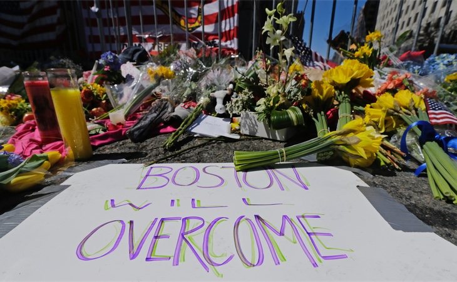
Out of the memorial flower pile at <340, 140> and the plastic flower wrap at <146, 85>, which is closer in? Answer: the memorial flower pile
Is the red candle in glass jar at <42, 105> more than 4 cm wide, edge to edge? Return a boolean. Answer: true
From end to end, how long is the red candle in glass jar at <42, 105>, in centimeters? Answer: 19.1 cm
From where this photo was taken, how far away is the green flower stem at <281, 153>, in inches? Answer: 23.9 in
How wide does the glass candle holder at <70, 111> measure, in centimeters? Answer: 6.2 cm
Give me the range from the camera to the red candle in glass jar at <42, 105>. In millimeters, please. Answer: 744 mm
